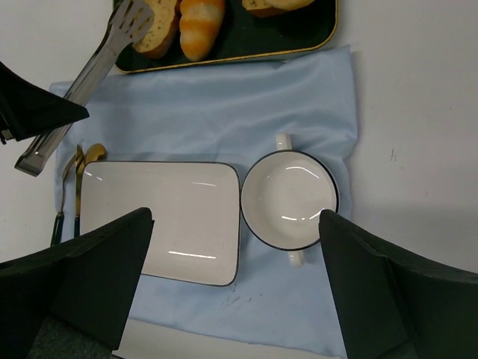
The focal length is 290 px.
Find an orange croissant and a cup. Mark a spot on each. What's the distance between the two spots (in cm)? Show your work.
Orange croissant: at (202, 15), depth ≈ 36.1 cm
Cup: at (289, 186), depth ≈ 34.1 cm
Gap in the image plane ≈ 23.6 cm
Depth gap = 36.1 - 34.1 = 2.0 cm
Total distance = sqrt(gap in the image plane^2 + depth gap^2) = sqrt(23.6^2 + 2.0^2) = 23.7 cm
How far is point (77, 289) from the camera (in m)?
0.09
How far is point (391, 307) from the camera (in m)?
0.07
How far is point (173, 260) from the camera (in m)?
0.39
